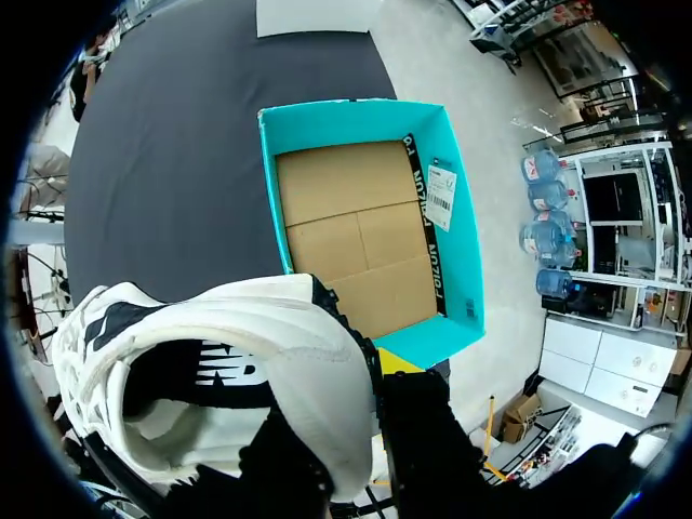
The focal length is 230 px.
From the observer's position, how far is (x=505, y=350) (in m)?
1.743

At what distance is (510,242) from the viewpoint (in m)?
1.640

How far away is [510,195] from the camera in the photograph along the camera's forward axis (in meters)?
1.613

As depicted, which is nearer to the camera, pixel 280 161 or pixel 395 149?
pixel 280 161

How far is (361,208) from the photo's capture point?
16.33 inches

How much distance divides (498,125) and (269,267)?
228.9cm

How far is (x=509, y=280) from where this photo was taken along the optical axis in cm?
166.6

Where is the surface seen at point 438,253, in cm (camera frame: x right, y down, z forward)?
(15.1, -2.5, 43.2)

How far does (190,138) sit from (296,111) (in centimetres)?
26.9

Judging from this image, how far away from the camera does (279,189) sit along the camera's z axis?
365mm

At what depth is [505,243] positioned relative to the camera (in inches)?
63.50

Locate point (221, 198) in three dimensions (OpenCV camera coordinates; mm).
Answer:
(-254, -122, 340)

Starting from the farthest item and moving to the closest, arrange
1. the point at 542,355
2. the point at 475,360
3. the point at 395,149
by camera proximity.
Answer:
the point at 542,355
the point at 475,360
the point at 395,149

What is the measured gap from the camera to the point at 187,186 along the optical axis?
12.38 inches

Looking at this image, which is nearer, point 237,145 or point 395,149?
point 237,145

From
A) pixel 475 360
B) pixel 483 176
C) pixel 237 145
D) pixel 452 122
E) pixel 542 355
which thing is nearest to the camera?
pixel 237 145

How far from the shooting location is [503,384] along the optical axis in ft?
5.917

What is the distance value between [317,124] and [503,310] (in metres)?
1.978

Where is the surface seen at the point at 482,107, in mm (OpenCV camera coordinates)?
(1101, -1449, 1483)

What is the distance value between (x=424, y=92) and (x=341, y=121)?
61.56 inches

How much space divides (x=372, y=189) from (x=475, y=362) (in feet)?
5.846

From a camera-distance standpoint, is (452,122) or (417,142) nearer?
(417,142)

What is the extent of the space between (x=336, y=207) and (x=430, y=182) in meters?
0.180
